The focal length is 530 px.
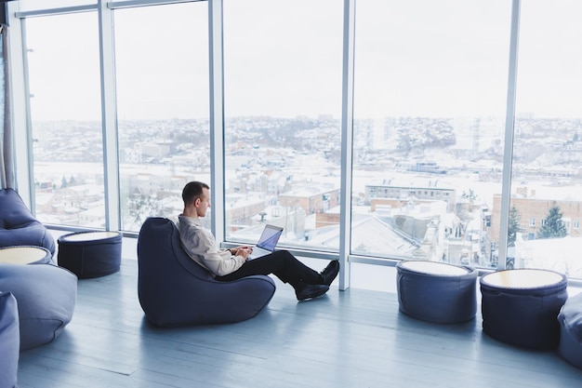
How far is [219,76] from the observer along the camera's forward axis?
534cm

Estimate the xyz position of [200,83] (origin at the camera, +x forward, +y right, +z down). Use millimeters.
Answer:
(5520, -953, -1163)

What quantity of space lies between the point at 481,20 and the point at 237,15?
2347 millimetres

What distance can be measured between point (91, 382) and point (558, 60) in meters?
4.01

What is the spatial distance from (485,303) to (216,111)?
10.3ft

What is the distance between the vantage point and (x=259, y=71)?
525 centimetres

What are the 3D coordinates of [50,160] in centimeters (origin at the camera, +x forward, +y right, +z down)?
(657, -301, -42)

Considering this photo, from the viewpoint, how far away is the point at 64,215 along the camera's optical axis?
6.52m

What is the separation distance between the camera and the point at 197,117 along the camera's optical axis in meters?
5.57

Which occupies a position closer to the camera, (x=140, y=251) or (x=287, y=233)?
(x=140, y=251)

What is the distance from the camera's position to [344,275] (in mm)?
4797

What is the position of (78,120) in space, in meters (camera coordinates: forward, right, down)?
(6.26, -2.53, -0.88)

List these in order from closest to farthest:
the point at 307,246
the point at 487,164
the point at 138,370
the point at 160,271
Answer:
the point at 138,370, the point at 160,271, the point at 487,164, the point at 307,246

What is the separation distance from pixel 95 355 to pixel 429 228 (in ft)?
9.47

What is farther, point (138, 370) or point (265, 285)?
point (265, 285)

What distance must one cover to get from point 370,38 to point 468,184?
155 centimetres

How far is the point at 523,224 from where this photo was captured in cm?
429

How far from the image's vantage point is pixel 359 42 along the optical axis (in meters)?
4.73

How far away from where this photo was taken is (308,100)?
504cm

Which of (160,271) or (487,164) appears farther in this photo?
(487,164)

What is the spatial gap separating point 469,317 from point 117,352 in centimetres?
256

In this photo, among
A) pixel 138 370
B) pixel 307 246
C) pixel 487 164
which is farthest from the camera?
pixel 307 246

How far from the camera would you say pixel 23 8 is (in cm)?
638
